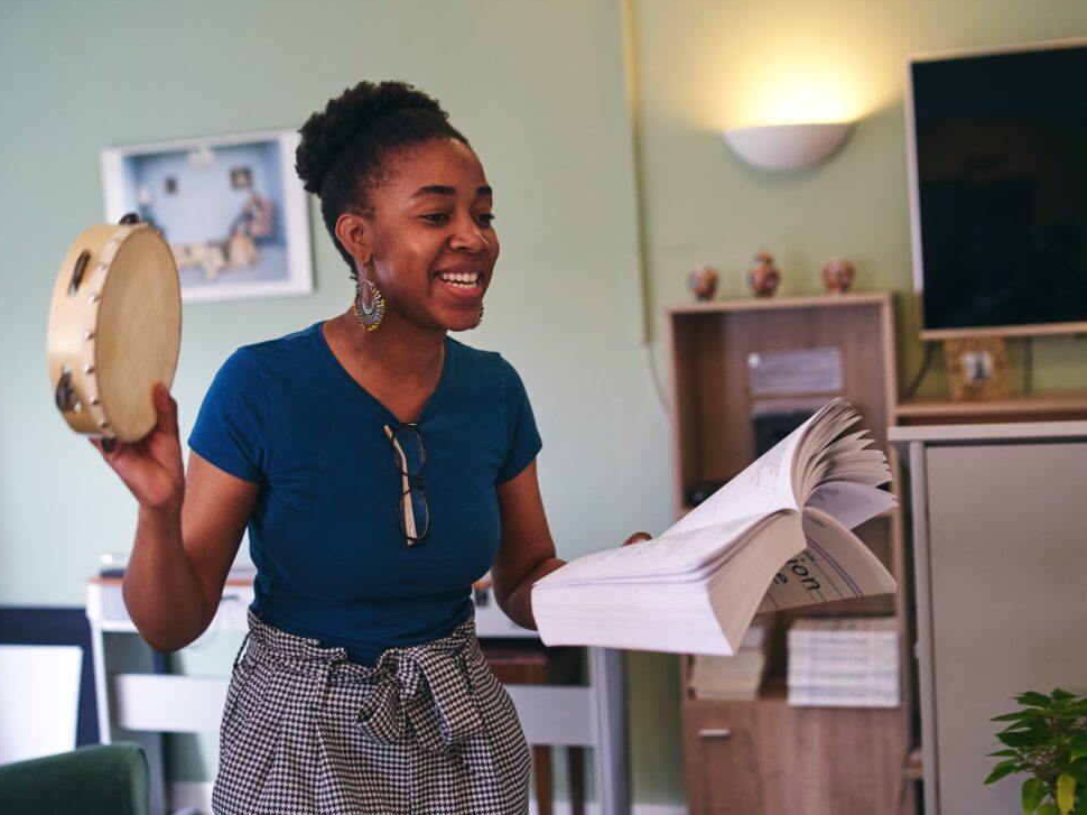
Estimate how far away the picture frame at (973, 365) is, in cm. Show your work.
Endpoints: (946, 368), (1009, 368)
Physical span ≈ 15.3 cm
Span in the image = 1009 − 946 = 63 px
Focal length ≈ 1430 px
Depth = focal length × physical span / span in the image = 1430 × 15.3 / 63 = 347.3 cm
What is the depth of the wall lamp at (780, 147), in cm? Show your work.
Endpoints: (724, 141), (851, 133)
Physical span ≈ 31.2 cm
Span in the image = √((851 − 724)² + (141 − 133)²) = 127 px
Depth = focal length × physical span / span in the image = 1430 × 31.2 / 127 = 351.3 cm
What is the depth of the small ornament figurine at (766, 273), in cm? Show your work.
Endpoints: (764, 249), (764, 298)
Physical span ≈ 11.9 cm
Span in the image = 298 − 249 = 49 px
Depth = focal length × physical span / span in the image = 1430 × 11.9 / 49 = 347.3 cm
